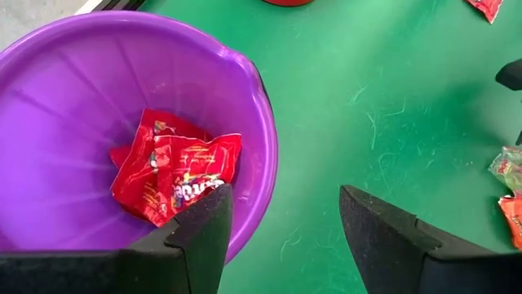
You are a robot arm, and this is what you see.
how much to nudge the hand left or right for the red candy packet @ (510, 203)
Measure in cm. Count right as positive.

32.8

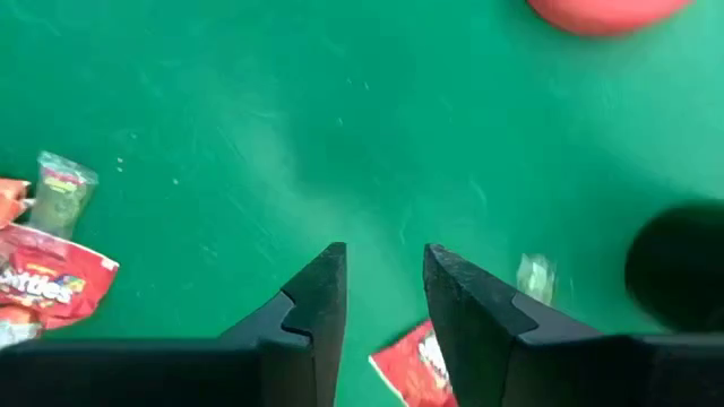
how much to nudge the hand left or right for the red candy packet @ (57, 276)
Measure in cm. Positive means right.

-23.8

